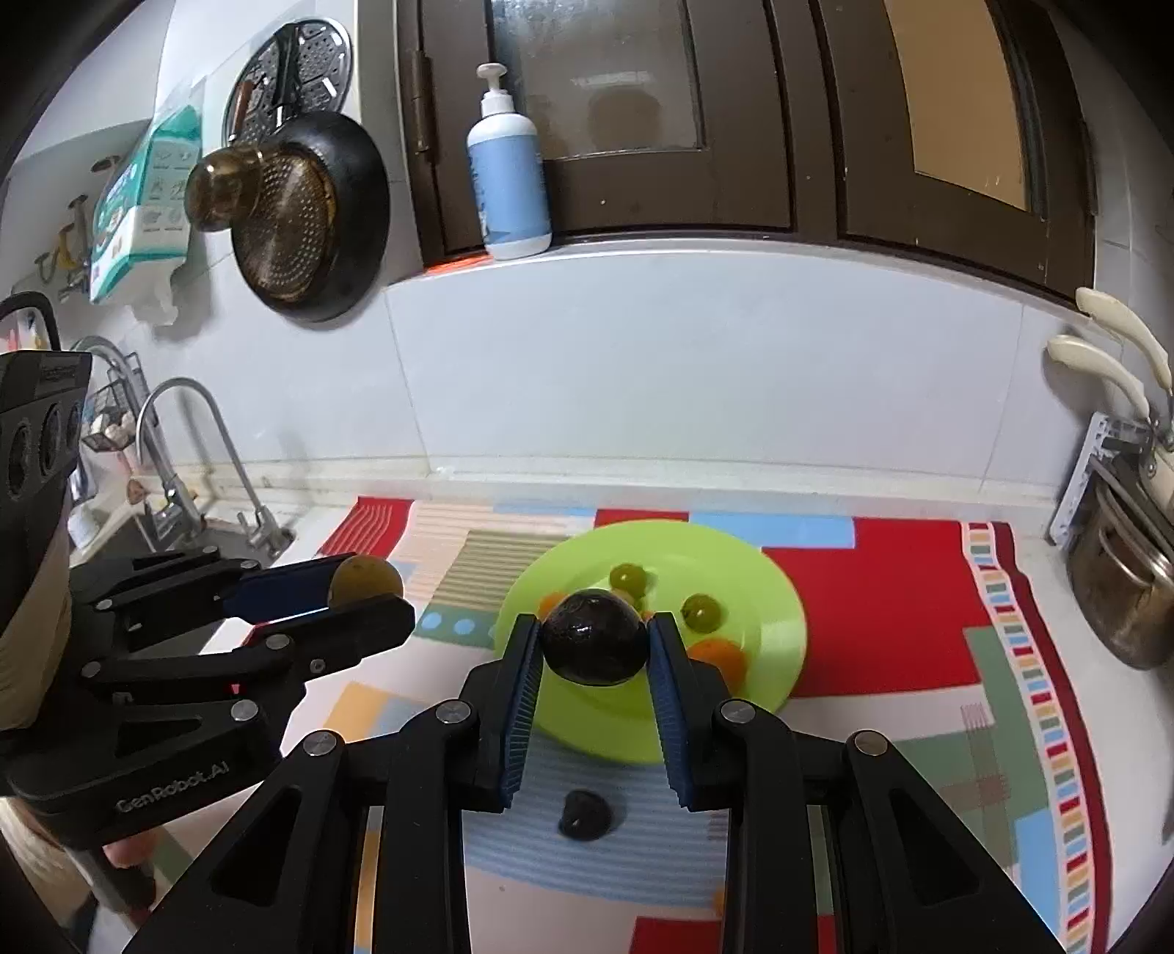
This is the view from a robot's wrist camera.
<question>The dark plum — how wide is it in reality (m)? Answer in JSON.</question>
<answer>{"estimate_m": 0.027}</answer>
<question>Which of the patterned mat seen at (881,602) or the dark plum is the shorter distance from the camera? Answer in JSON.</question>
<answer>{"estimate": "dark plum"}</answer>
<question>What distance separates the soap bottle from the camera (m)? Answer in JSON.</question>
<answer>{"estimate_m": 0.280}</answer>
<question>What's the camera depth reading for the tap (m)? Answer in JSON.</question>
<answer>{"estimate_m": 0.382}</answer>
